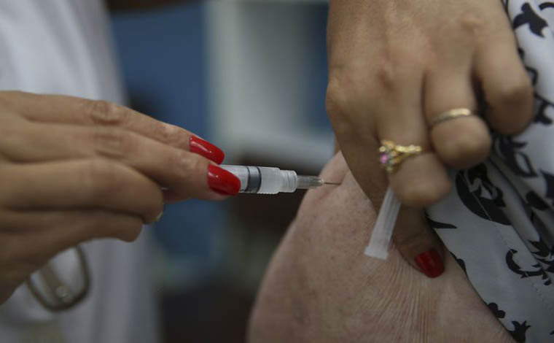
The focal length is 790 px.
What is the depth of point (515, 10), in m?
0.29
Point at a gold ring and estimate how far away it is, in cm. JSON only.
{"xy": [396, 155], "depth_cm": 27.4}
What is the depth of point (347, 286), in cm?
34.3
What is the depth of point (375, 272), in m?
0.34
